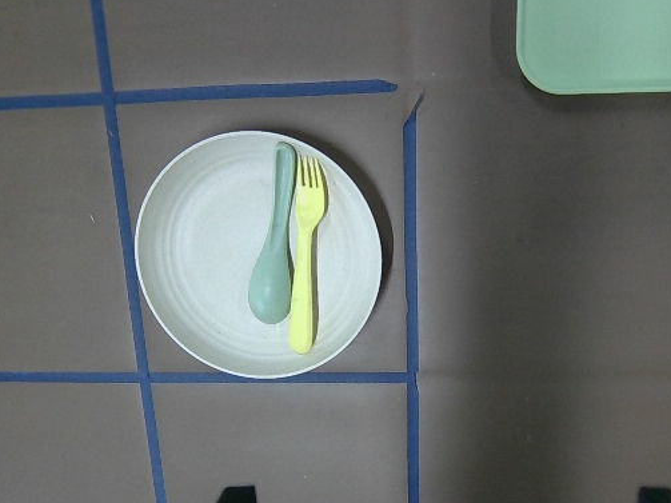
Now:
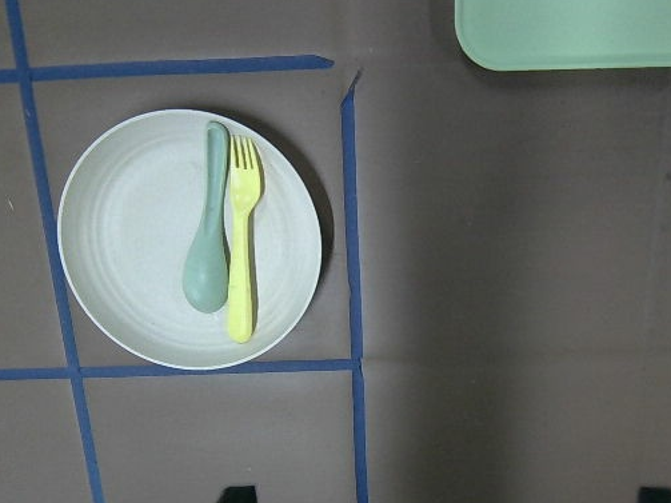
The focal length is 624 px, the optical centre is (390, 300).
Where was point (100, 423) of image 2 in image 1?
[166, 427]
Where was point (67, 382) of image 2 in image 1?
[136, 386]
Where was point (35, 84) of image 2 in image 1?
[118, 107]
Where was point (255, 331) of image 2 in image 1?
[315, 343]
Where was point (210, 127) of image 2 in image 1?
[279, 147]
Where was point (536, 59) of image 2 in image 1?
[597, 82]
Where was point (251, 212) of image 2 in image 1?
[315, 229]
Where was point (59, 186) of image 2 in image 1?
[137, 201]
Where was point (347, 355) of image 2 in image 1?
[403, 368]
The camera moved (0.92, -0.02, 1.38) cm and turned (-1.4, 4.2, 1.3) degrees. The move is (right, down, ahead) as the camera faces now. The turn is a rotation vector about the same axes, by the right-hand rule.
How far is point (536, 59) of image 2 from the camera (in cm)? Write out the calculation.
Same point in image 1: (597, 82)
Lens distortion: small
Corrected for the turn = (597, 82) rotated by (1.4, -4.2, -1.3) degrees = (544, 65)
Disparity in x = 544 - 536 = 8 px, too small to triangulate
Depth by eye: about 45.5 cm
